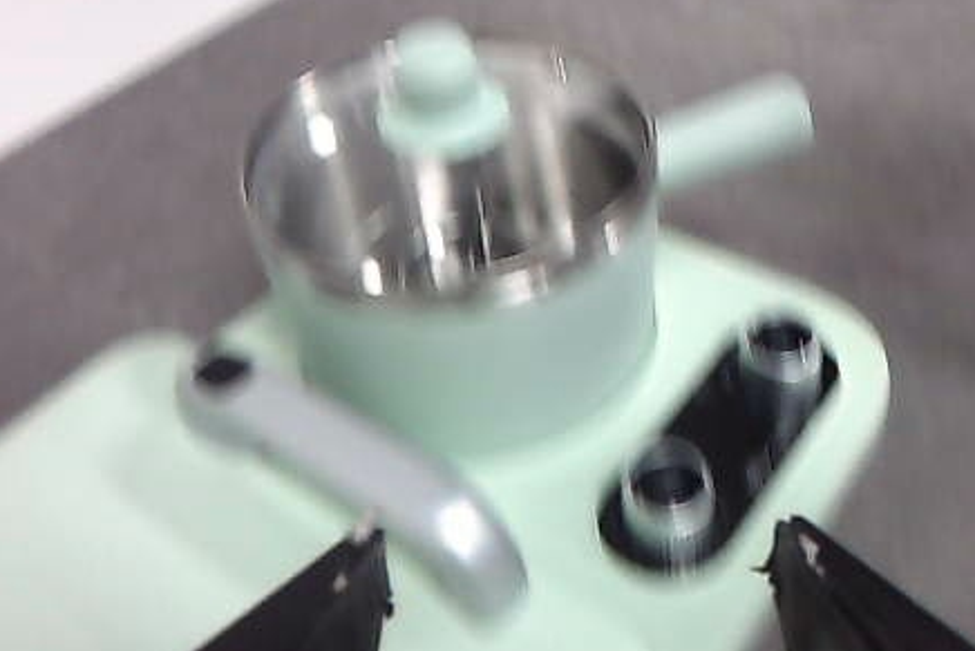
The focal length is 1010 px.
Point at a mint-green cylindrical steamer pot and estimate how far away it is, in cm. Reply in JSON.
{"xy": [513, 303], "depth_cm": 34.2}
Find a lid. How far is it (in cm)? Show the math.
Position in the image: (439, 135)
Opposite edges: (247, 162), (654, 162)
Span in the image = 654 - 247 = 407 px
Real span: about 15.7 cm
Distance = focal length * real span / span in the image = 1010 * 15.7 / 407 = 39.0 cm
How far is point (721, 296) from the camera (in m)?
0.455
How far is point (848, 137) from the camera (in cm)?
63.0
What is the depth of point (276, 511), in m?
0.345
